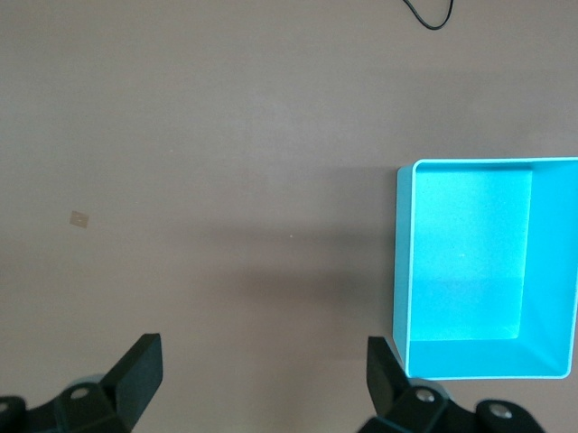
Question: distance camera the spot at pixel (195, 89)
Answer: The camera is 55.2 cm from the spot at pixel (195, 89).

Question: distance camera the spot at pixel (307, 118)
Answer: The camera is 55.7 cm from the spot at pixel (307, 118).

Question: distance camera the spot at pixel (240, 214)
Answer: The camera is 57.7 cm from the spot at pixel (240, 214).

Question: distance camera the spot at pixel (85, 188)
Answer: The camera is 57.3 cm from the spot at pixel (85, 188).

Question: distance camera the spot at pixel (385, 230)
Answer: The camera is 58.0 cm from the spot at pixel (385, 230).

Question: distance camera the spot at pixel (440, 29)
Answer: The camera is 53.9 cm from the spot at pixel (440, 29).

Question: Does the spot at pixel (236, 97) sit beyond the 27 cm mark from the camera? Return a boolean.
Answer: True

